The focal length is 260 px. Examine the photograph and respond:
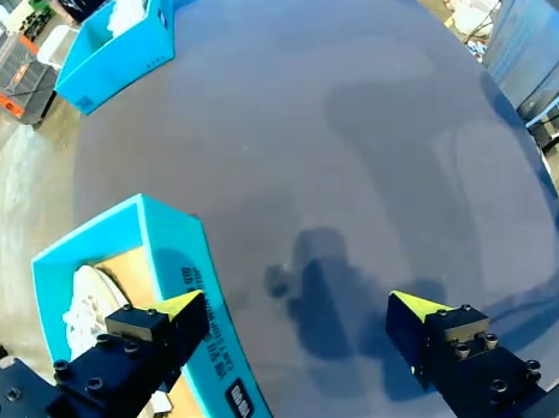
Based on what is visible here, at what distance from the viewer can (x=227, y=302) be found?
0.342 metres

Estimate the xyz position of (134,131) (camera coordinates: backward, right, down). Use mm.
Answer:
(-453, -308, -157)

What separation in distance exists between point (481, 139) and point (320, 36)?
14.69 inches

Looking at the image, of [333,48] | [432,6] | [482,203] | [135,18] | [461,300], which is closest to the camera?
[461,300]

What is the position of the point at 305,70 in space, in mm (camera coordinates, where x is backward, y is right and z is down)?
(-412, 45, -252)

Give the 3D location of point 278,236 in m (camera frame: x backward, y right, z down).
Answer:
(-0.352, -0.002, 0.038)

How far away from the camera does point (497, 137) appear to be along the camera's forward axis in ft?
1.051

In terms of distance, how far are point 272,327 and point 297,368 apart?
0.232 ft

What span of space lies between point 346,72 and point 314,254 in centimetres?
31.9

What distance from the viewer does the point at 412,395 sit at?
0.856ft

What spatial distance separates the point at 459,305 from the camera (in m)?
0.281

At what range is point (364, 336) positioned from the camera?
0.299 m

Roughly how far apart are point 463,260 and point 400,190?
0.474 ft

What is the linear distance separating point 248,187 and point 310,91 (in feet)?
0.642

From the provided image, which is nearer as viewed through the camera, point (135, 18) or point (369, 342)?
point (369, 342)

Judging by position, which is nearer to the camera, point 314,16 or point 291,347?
point 291,347

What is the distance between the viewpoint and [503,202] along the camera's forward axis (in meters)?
0.297

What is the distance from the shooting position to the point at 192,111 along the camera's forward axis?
0.433m

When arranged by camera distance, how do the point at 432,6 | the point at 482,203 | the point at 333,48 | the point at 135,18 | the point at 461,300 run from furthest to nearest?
the point at 432,6 → the point at 135,18 → the point at 333,48 → the point at 482,203 → the point at 461,300

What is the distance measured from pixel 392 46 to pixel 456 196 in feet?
1.065

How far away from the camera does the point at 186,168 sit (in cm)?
40.4

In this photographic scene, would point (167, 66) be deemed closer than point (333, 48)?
No

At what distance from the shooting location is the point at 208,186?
0.388 metres
